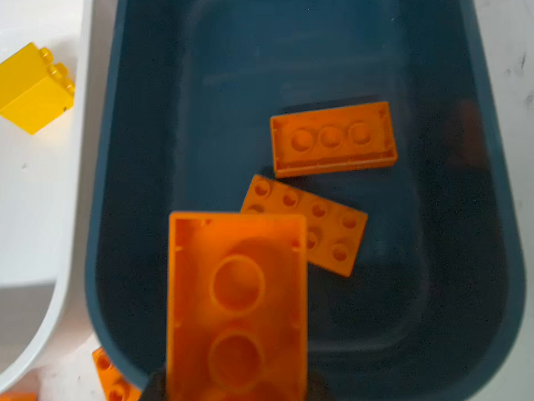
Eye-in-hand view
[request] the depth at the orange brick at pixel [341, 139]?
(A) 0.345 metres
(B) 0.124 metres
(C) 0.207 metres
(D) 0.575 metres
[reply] (C) 0.207 metres
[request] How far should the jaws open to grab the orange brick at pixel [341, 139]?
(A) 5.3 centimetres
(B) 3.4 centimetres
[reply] (B) 3.4 centimetres
